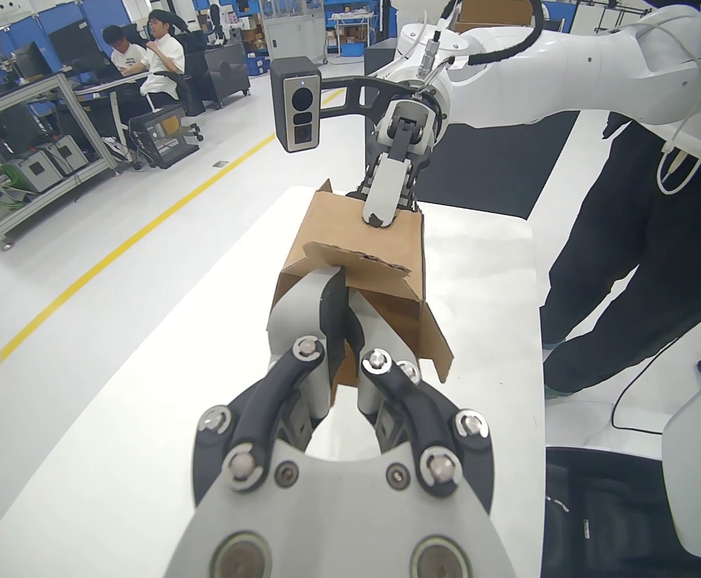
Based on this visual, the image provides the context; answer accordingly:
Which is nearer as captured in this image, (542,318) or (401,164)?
(401,164)

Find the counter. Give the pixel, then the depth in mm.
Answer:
(165,384), 382 mm

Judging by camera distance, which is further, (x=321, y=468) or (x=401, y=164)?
(x=401, y=164)

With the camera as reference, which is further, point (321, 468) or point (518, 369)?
point (518, 369)

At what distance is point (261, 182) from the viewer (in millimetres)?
2107

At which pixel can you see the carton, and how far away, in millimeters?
[356,241], 170 millimeters

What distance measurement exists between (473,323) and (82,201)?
10.328 feet

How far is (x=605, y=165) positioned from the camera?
21.74 inches

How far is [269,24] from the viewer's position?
4.182 meters

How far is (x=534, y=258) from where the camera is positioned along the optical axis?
0.480 m

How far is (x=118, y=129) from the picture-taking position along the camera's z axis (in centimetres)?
219.8

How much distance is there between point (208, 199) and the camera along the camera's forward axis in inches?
78.26

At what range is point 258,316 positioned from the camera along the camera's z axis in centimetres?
45.0

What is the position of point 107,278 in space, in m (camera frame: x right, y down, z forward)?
(-1.412, -0.084, 1.509)

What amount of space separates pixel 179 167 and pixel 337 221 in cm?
293.3

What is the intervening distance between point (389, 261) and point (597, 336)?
88.1 cm

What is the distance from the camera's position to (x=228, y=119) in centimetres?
322.9

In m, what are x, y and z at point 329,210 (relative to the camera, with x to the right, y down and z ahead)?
(-0.008, -0.057, 0.182)

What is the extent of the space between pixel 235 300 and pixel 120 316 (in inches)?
50.62
